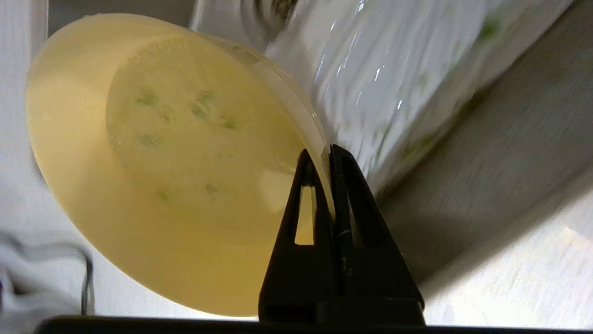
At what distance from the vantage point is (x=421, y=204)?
42.7 cm

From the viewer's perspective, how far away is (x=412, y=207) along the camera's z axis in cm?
42.7

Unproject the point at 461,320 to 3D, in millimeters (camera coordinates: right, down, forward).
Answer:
(142, 132, 255)

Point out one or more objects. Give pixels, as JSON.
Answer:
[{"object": "pale-yellow bowl", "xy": [182, 186]}]

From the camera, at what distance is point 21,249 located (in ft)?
1.315

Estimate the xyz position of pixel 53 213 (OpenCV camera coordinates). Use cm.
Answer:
(-28.3, 5.3, 34.4)

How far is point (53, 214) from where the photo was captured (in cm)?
34.5

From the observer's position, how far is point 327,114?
1.423 ft

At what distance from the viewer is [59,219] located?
1.132 ft

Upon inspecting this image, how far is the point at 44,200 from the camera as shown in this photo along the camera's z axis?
1.107 feet

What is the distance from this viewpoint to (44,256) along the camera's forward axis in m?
0.395
